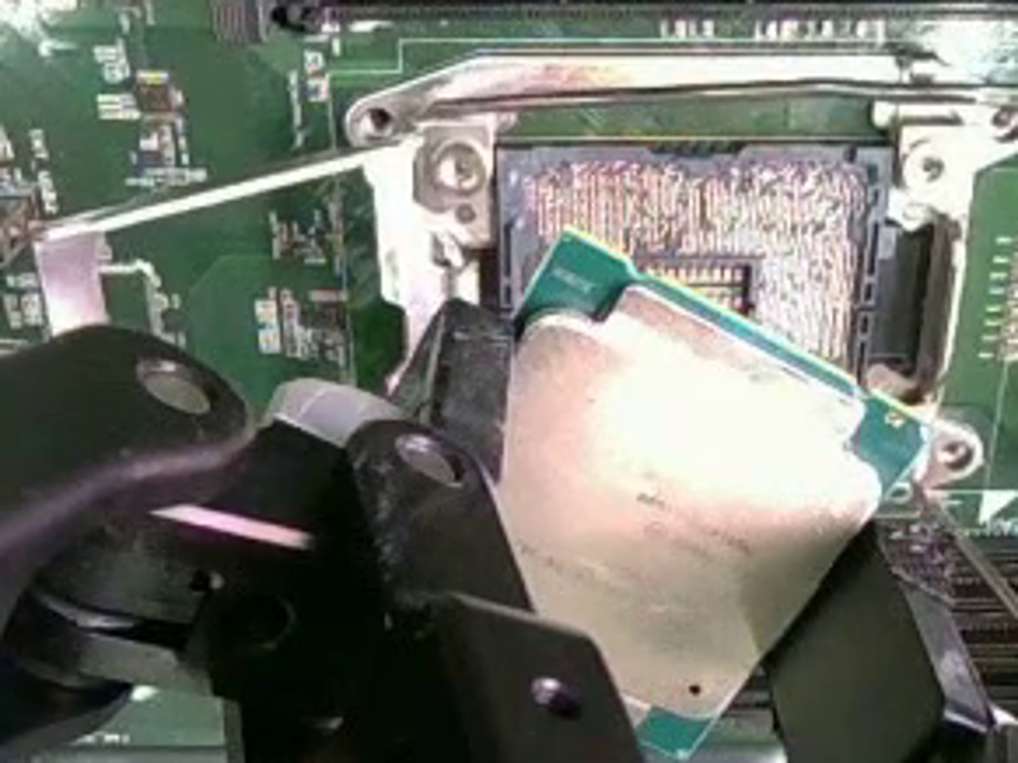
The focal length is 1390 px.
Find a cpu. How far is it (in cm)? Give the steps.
Location: (701, 442)
Edge pixels: (511, 355), (806, 597)
Span in the image = sqrt((806 - 511)^2 + (597 - 355)^2) = 382 px
True span ≈ 4.2 cm
Depth = focal length * true span / span in the image = 1390 * 4.2 / 382 = 15.3 cm
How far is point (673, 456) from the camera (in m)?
0.144
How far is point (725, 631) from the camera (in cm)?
15.4
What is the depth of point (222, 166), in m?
0.209
